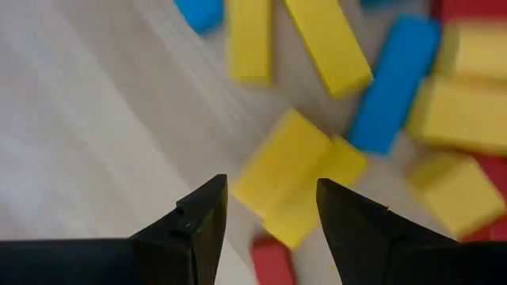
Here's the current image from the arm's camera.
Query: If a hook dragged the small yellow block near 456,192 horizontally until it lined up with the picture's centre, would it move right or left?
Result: left
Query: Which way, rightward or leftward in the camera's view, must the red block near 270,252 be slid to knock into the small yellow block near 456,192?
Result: rightward
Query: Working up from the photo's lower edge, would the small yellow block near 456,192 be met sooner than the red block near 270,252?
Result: no
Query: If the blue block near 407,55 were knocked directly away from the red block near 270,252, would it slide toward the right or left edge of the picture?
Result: right
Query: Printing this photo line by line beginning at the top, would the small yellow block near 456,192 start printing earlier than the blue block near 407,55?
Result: no
